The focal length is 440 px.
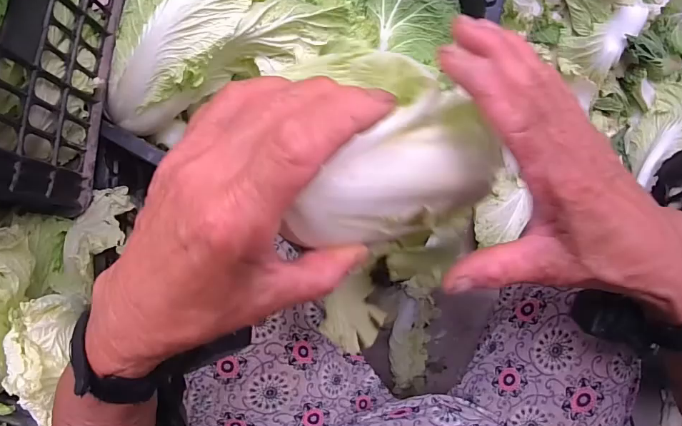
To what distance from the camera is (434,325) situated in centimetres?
64.6

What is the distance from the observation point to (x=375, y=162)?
179 mm

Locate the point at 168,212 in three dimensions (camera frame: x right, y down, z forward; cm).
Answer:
(-6.2, 0.1, 15.1)

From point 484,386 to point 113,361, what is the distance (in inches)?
12.95

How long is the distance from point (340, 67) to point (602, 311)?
227 mm

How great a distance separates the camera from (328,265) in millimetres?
186

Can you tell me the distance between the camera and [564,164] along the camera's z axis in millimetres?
175

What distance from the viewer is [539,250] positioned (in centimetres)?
19.8

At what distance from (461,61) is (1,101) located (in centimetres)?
39.8

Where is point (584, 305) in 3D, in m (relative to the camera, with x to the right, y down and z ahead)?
(0.155, 0.063, 0.246)

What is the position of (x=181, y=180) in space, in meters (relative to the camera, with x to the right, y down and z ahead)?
(-0.057, -0.011, 0.150)

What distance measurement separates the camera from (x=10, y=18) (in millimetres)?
274

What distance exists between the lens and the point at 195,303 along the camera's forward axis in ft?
0.51

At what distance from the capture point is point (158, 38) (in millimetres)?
407

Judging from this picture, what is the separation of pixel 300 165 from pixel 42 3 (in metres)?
0.38

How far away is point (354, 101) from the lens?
0.466ft

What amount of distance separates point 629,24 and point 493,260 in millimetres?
618
